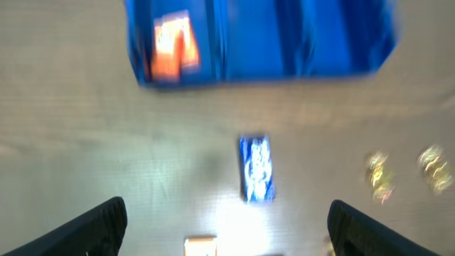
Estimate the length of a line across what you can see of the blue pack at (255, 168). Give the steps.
True span: about 3.7 cm
Opposite edges: (240, 170), (271, 168)
Apparent span = sqrt((271 - 240)^2 + (170 - 168)^2) = 31 px
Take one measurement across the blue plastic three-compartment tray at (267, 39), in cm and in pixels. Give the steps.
True span: about 28.8 cm
Opposite edges: (128, 44), (394, 44)
Apparent span = 394 - 128 = 266 px
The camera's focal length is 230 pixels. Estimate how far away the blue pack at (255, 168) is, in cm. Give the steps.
Depth = focal length * true span / apparent span = 230 * 3.7 / 31 = 27.5 cm
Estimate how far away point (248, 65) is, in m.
0.305
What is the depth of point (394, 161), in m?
0.316
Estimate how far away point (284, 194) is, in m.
0.293
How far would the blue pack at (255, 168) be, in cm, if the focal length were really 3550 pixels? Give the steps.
Depth = focal length * true span / apparent span = 3550 * 3.7 / 31 = 423.7 cm
